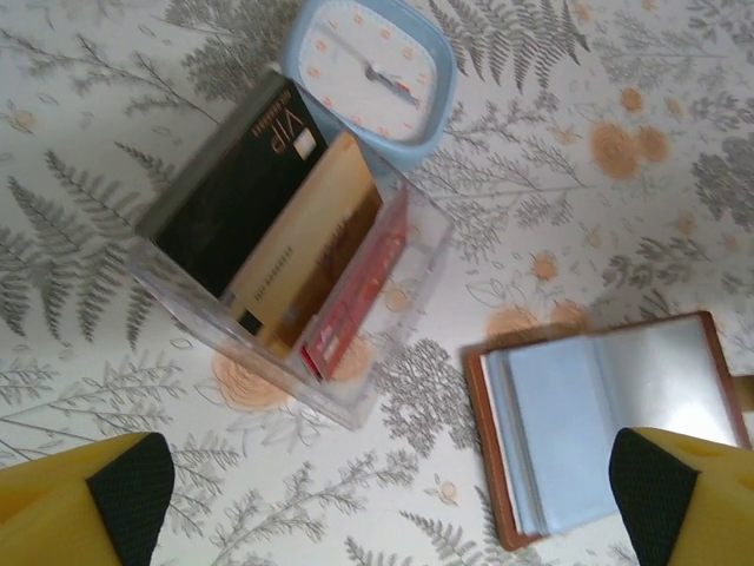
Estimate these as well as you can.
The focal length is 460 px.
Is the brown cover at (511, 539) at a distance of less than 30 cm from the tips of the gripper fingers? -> Yes
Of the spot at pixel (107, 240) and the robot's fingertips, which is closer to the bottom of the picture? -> The robot's fingertips
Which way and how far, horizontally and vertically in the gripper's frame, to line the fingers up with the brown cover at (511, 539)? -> Right 6.5 cm, down 14.8 cm
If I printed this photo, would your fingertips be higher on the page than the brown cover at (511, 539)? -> Yes
